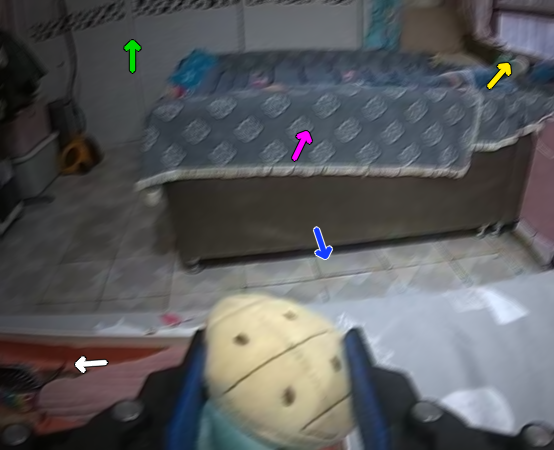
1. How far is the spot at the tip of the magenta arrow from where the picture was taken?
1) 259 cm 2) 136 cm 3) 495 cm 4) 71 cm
2)
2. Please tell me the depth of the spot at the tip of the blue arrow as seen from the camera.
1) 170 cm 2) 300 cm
1)
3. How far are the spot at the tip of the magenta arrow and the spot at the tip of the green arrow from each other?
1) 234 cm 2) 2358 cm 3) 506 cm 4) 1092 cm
1)
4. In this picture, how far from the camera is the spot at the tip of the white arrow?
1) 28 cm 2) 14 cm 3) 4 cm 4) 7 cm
1)
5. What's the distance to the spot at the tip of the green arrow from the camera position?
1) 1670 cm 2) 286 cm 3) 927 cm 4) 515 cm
2)
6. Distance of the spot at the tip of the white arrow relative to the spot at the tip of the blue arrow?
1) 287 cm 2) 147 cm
2)
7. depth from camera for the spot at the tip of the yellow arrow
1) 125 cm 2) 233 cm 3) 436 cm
2)
